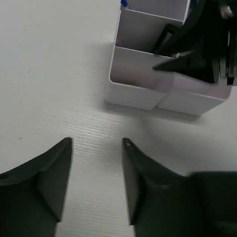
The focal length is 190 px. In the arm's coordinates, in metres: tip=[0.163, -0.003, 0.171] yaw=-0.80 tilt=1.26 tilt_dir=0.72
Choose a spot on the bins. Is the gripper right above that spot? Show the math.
Bins: at (191, 101)
Where the gripper would land: (84, 169)
Offset right in the image ≈ 0.165 m
Offset up in the image ≈ 0.104 m
Image right, in the arm's axes = (cos(yaw), sin(yaw)) = (cos(-0.80), sin(-0.80)) = (0.697, -0.717)
Image up, in the arm's axes = (-sin(yaw), cos(yaw)) = (0.717, 0.697)
Move = offset right · image right + offset up · image up = 0.165 · (0.697, -0.717) + 0.104 · (0.717, 0.697) = (0.190, -0.046) m
New position = tip + move = (0.163, -0.003) + (0.190, -0.046) = (0.353, -0.049) m
Length of the move = √(0.190² + (-0.046)²) = 0.195 m
Lined up (within 0.02 m)? 0.195 ≥ 0.02, so no
